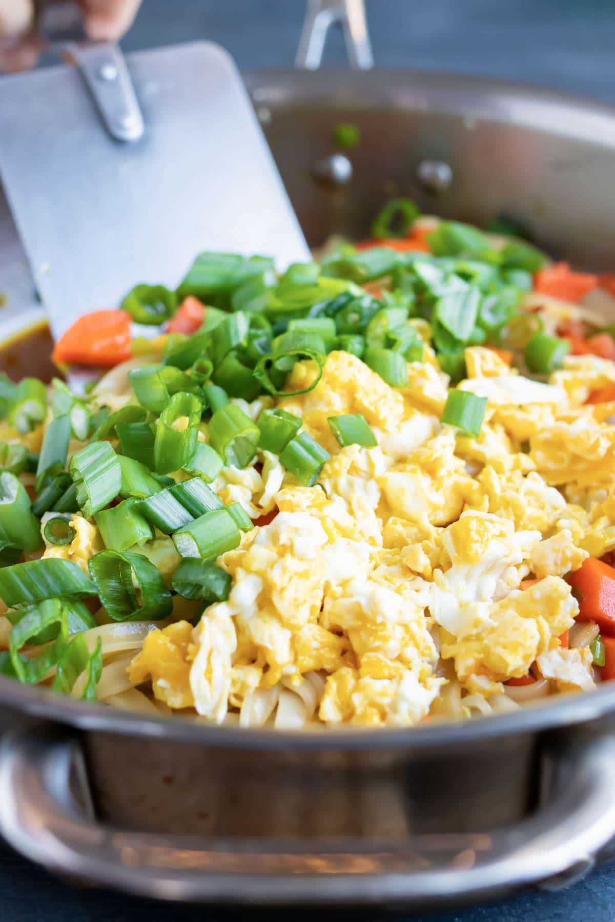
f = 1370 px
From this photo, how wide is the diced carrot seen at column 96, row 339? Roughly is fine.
The diced carrot seen at column 96, row 339: about 20 millimeters.
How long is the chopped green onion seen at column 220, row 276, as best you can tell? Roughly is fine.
It comes to about 36 millimeters.
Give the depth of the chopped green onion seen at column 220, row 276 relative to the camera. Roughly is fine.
I'd say 502 millimeters.
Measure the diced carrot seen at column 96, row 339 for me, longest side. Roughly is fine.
30 millimeters, roughly.
